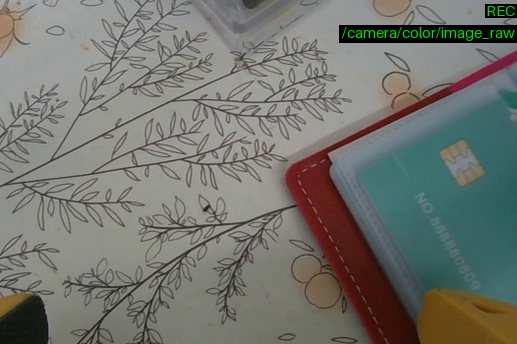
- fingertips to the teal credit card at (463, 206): 6.7 cm
